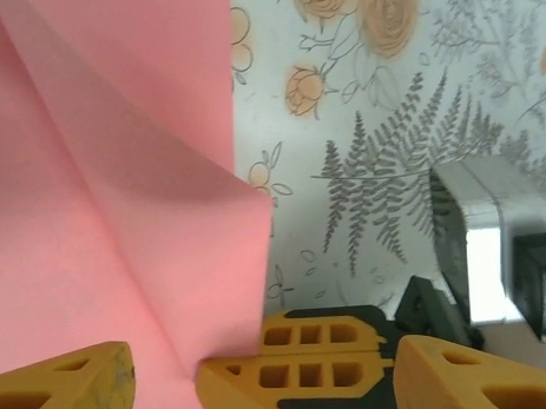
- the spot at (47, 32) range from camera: 106 mm
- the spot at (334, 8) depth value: 171 mm
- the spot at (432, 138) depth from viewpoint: 238 mm
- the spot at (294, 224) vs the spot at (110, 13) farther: the spot at (294, 224)
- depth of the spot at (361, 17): 181 mm
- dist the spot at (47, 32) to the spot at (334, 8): 105 mm
